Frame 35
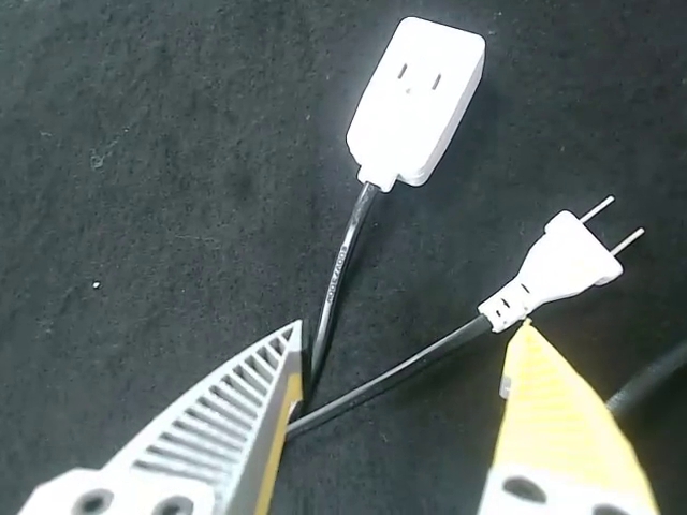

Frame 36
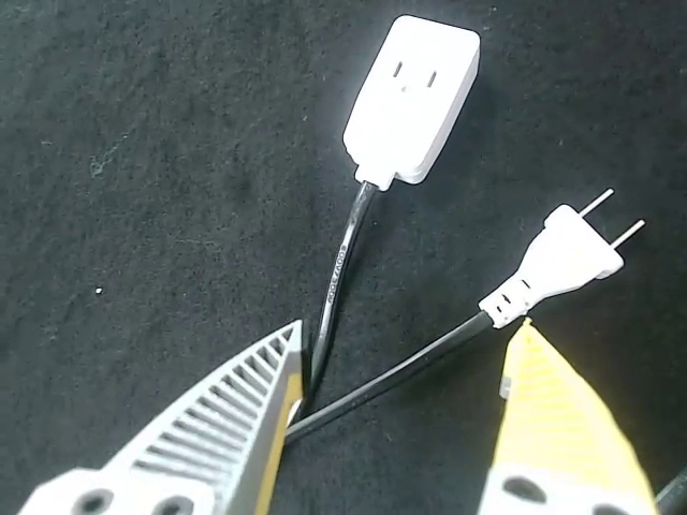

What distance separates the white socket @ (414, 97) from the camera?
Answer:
0.155m
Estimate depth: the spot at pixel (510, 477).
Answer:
0.074m
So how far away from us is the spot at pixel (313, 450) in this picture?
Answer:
0.159m
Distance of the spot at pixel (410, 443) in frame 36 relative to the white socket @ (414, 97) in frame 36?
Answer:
0.109m
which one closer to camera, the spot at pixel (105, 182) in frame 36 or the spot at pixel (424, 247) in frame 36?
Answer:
the spot at pixel (424, 247) in frame 36
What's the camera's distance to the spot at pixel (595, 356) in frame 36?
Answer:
0.146m
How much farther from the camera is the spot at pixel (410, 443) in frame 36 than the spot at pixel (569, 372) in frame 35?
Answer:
0.050m
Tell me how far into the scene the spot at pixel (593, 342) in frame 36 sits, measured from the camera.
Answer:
0.147m
